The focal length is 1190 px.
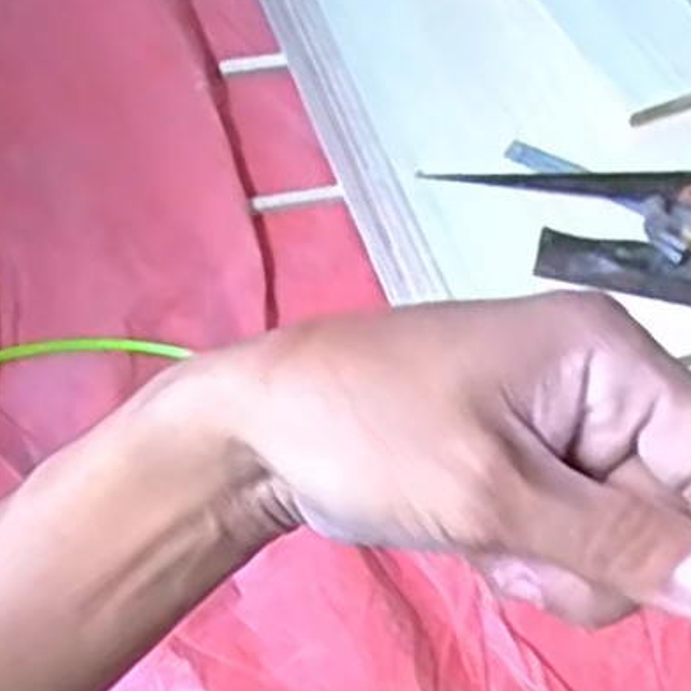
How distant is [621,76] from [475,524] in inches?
59.75

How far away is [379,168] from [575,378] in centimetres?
143.9

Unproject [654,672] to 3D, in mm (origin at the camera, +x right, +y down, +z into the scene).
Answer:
(374, 395, 1416)

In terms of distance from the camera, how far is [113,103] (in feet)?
5.579

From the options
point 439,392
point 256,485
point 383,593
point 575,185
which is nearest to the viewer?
point 439,392

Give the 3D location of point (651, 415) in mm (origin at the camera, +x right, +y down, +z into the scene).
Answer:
(66, 15, 258)

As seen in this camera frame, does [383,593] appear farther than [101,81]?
No

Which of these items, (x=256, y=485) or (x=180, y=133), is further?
(x=180, y=133)

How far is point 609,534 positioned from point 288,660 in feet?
4.019

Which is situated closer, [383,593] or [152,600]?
[152,600]

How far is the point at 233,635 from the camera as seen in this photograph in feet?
4.683

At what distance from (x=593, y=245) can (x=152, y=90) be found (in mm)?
662

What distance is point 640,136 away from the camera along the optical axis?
64.28 inches

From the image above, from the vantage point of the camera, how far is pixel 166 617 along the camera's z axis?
316 millimetres

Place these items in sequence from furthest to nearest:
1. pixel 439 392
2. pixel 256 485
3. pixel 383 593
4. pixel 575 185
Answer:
pixel 575 185 > pixel 383 593 > pixel 256 485 > pixel 439 392

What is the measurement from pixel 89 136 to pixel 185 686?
2.580 feet

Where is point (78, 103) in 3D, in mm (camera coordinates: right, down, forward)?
(-385, -347, 1730)

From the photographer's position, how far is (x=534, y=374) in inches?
10.13

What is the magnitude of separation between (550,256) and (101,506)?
1238mm

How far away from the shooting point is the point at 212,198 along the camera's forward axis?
1745mm

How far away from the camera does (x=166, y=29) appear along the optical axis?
67.67 inches

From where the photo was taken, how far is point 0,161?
170.5 cm

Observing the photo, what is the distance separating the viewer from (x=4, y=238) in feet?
5.565
